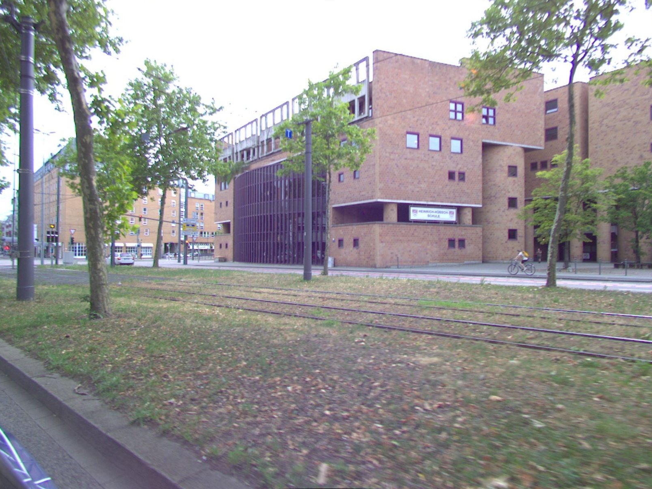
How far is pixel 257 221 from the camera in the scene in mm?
50035

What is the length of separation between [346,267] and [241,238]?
62.4 feet

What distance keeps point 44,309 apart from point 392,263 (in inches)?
1240

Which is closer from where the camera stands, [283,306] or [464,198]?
[283,306]

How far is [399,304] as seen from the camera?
10.9m

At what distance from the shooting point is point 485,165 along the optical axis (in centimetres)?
4369

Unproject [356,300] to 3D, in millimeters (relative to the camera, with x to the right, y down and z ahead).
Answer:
(905, 1614, 12109)

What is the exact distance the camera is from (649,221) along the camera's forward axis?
1437 inches

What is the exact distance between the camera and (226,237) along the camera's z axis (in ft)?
212

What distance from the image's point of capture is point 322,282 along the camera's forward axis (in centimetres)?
1781

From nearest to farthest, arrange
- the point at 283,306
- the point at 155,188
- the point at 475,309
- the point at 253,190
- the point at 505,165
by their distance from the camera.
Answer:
the point at 475,309 < the point at 283,306 < the point at 155,188 < the point at 505,165 < the point at 253,190

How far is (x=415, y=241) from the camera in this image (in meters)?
38.8

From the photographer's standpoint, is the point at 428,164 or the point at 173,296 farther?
the point at 428,164

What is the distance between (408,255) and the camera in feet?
126

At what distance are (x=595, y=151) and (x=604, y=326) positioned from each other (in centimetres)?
4650

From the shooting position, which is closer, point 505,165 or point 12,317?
point 12,317

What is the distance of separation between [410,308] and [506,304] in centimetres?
280

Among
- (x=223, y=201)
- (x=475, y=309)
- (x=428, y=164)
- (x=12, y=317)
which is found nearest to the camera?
(x=12, y=317)

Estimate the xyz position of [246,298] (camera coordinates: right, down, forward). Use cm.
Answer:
(-252, 165, 1294)

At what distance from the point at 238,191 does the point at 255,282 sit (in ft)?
124

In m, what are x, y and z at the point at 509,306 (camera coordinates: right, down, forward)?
(4.65, 1.53, 10.26)

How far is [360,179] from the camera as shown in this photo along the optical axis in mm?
39177

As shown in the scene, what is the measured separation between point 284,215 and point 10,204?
36.6 metres
